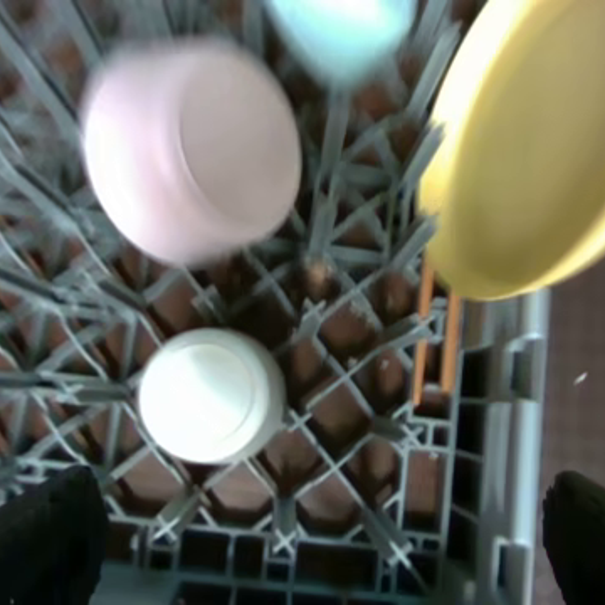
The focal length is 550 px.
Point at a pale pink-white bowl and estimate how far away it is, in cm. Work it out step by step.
Pixel: (192, 152)
Edges: (172, 40), (210, 257)
Span in pixels = sqrt((210 - 172)**2 + (257 - 40)**2) = 220 px
True span ~ 10.5 cm
Distance = focal length * true span / span in pixels = 550 * 10.5 / 220 = 26.2 cm
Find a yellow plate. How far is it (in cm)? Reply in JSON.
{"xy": [573, 98], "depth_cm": 26.4}
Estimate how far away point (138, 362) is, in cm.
33.6
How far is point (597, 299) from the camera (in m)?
0.37
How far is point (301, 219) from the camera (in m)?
0.36
